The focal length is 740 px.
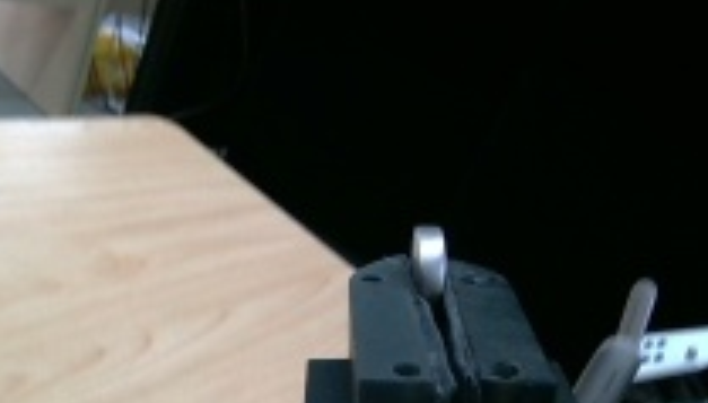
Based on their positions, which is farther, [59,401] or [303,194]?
[303,194]

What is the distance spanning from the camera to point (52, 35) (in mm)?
2027

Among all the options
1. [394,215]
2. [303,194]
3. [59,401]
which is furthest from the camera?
[303,194]

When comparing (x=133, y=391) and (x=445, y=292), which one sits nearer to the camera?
(x=445, y=292)

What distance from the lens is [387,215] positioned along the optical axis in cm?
144.5

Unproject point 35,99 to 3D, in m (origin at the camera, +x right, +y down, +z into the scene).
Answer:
(-0.896, -0.281, 2.112)

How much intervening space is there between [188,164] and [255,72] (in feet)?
3.33

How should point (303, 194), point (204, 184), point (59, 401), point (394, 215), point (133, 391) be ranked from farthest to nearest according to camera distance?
point (303, 194)
point (394, 215)
point (204, 184)
point (133, 391)
point (59, 401)

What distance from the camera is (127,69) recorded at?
2327 mm

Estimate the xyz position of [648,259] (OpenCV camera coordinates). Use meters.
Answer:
(0.472, 0.093, 1.169)

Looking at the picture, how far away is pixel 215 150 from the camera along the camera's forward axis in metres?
1.69

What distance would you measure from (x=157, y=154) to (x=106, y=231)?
0.14 metres

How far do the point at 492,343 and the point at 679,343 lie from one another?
0.33 metres

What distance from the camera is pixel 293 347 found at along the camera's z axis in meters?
0.47

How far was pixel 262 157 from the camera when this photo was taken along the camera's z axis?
1.62 meters

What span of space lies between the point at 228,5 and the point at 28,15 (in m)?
0.85

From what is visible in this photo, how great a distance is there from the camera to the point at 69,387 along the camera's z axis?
363mm

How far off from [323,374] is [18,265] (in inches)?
15.39

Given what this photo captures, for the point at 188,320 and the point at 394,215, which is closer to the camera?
the point at 188,320

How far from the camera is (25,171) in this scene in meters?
0.52

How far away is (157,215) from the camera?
21.31 inches

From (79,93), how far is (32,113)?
5.77 inches

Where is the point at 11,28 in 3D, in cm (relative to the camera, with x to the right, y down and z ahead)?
(-96.8, -48.3, 214.3)
